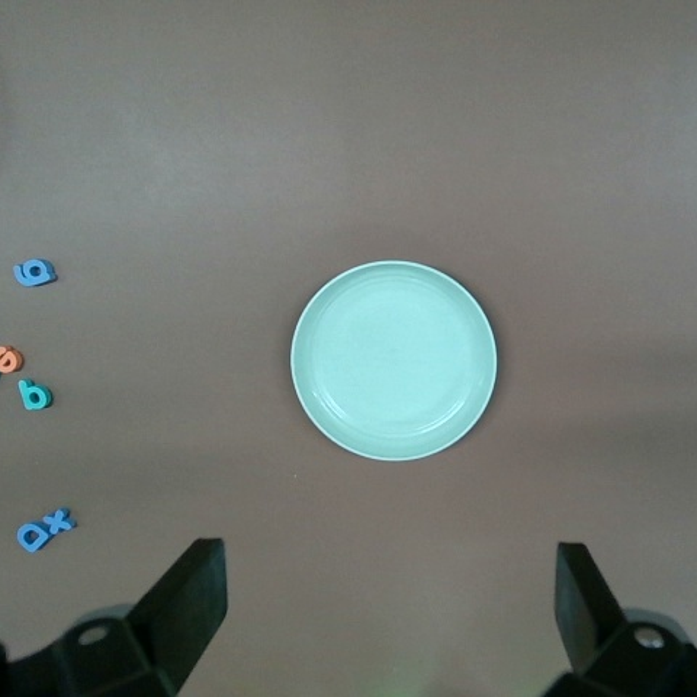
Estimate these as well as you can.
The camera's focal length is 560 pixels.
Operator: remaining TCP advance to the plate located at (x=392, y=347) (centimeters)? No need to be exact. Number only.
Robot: 40
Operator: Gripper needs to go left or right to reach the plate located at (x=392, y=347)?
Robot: left
